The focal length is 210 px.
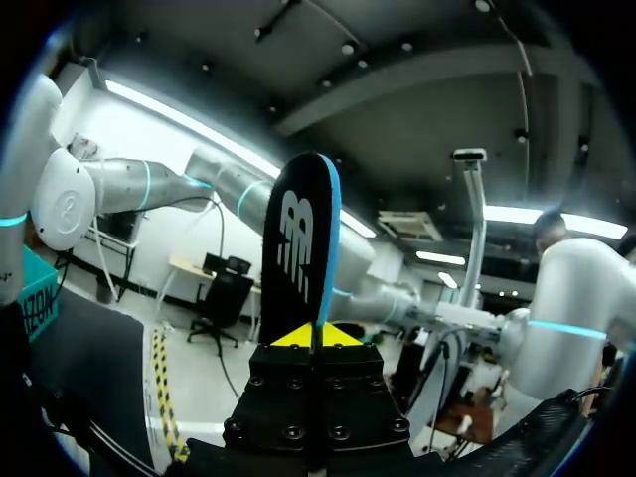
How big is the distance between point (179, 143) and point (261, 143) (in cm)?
126.9

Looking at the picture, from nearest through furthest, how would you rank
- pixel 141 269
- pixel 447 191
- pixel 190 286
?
pixel 141 269 → pixel 190 286 → pixel 447 191

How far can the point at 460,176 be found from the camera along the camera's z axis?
7.990 ft

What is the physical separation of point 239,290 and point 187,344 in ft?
2.918

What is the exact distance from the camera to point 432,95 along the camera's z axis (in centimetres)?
155.0

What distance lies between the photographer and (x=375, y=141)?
105.94 inches

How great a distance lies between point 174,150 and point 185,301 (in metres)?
2.211

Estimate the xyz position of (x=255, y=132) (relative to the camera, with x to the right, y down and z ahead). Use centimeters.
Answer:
(-94.7, -165.4, 268.5)

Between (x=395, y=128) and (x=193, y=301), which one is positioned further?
(x=193, y=301)

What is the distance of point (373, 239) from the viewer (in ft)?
15.336

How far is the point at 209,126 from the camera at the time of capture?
2153 millimetres

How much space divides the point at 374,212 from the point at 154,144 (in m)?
4.095

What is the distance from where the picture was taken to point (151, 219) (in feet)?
7.019

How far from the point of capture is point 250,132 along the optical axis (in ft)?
8.664

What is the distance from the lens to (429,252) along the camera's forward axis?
14.222 feet

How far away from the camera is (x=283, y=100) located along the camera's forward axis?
8.008 feet

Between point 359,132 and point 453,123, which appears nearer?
point 453,123

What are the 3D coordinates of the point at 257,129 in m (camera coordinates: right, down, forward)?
(-0.924, -1.709, 2.690)

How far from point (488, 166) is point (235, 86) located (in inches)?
147.02

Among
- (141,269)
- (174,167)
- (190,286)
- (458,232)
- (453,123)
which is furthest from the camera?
(458,232)

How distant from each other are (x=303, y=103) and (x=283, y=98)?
0.551m

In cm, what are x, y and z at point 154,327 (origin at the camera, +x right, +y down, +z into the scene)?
(-183.1, 91.8, 164.9)
